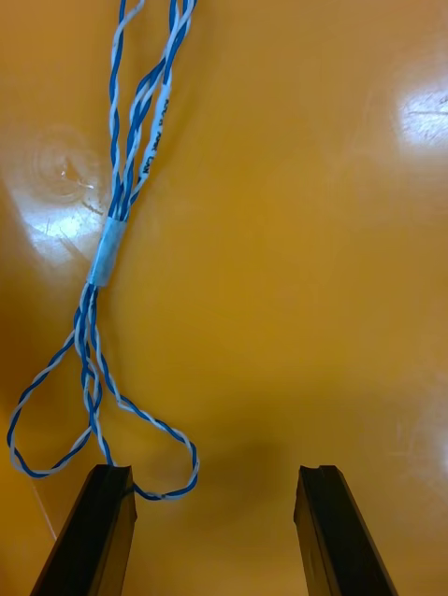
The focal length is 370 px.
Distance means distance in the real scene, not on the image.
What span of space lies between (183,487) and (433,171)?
0.403ft

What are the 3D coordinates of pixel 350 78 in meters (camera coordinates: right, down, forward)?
(0.033, -0.057, 0.096)

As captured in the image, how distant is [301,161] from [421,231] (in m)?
0.04

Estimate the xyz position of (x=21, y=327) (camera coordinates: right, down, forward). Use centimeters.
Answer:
(-6.3, 0.9, 11.2)

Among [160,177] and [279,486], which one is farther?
[279,486]

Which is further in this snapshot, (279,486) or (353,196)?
(279,486)

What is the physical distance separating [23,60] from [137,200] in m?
0.05

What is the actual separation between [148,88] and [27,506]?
0.14m

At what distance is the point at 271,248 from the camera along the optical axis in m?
0.10

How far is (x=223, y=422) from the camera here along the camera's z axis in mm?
118

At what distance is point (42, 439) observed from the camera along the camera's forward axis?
12.1cm

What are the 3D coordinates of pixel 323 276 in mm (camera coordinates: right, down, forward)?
(28, -6, 107)

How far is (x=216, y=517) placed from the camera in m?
0.13

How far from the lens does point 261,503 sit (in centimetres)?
12.4

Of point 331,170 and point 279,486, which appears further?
point 279,486

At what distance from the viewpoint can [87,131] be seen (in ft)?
0.33

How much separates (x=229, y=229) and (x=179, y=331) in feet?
0.11

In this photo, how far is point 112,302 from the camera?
110mm

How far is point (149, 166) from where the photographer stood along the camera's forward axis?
98 millimetres

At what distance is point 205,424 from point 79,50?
0.11 meters

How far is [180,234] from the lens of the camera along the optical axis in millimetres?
105
